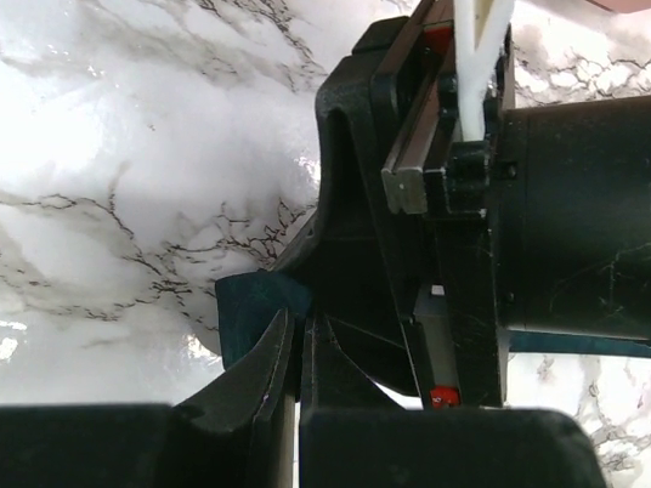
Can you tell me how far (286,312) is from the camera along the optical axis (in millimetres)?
141

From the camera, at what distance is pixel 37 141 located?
15.8 cm

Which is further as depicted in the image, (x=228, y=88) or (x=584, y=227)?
(x=228, y=88)

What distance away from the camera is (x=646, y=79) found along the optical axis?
322 millimetres

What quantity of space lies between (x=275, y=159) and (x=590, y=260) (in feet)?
0.437

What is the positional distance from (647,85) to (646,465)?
0.980 feet

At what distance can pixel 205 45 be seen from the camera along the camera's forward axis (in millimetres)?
181

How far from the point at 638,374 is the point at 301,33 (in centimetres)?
35.1

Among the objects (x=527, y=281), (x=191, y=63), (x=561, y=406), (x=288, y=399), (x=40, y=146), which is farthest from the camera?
(x=561, y=406)

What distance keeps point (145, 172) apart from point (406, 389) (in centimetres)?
12.0

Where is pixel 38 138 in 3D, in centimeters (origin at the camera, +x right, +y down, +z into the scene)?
(-9.6, -3.5, 15.8)

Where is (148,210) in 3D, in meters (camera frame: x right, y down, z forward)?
(-0.066, -0.012, 0.177)

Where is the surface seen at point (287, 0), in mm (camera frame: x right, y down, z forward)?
(-15, -98, 195)

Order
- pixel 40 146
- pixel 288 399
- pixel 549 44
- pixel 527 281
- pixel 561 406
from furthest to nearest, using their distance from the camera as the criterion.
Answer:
1. pixel 561 406
2. pixel 549 44
3. pixel 40 146
4. pixel 527 281
5. pixel 288 399

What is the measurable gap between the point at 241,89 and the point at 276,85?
1.5cm

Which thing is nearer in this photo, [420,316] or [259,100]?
[420,316]

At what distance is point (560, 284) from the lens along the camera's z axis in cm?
9.9

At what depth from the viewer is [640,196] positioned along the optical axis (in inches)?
3.57

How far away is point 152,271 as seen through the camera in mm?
179

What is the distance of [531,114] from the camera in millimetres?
108

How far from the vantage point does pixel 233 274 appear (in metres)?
0.195

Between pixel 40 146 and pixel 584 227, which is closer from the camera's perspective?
pixel 584 227
